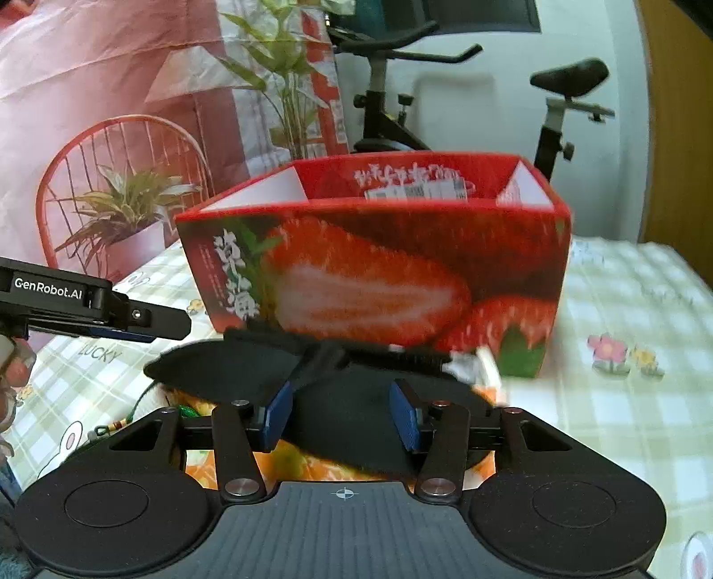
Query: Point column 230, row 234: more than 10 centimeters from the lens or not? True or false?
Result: true
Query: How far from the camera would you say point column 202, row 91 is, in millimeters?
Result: 592 millimeters
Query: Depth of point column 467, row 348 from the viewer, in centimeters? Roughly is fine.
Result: 22 centimeters
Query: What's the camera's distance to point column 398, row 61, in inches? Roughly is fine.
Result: 42 inches
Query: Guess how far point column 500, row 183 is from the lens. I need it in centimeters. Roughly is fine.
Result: 34 centimeters
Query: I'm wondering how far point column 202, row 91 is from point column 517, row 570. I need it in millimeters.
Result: 854 millimeters
